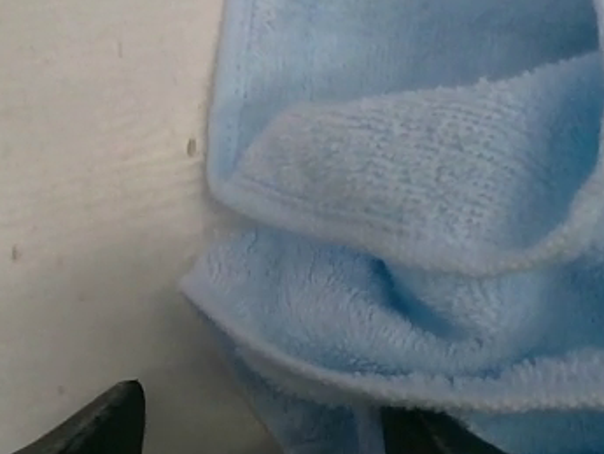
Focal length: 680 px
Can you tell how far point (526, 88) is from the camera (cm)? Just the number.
11.0

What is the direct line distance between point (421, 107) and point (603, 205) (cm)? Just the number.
3.3

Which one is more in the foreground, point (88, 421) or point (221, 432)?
point (88, 421)

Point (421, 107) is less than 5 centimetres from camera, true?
No

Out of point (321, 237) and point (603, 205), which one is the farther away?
point (321, 237)

